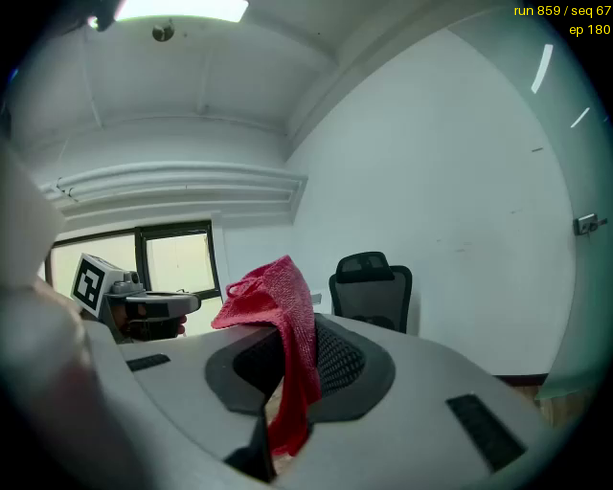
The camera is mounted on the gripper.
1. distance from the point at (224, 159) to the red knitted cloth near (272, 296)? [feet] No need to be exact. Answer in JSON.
{"estimate_ft": 7}
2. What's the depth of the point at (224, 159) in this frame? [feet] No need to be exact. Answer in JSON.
{"estimate_ft": 5}
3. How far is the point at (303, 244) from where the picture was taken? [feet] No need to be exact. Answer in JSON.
{"estimate_ft": 6}
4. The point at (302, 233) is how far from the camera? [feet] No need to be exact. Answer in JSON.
{"estimate_ft": 6}
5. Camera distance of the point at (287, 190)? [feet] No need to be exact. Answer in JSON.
{"estimate_ft": 6}
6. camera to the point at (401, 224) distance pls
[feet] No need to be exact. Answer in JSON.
{"estimate_ft": 3}
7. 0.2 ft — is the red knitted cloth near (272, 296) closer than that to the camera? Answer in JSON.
{"estimate": false}
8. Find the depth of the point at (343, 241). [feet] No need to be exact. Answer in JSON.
{"estimate_ft": 4}
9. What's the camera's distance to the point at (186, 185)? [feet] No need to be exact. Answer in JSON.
{"estimate_ft": 4}
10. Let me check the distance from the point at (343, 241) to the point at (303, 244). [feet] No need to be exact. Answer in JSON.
{"estimate_ft": 2}
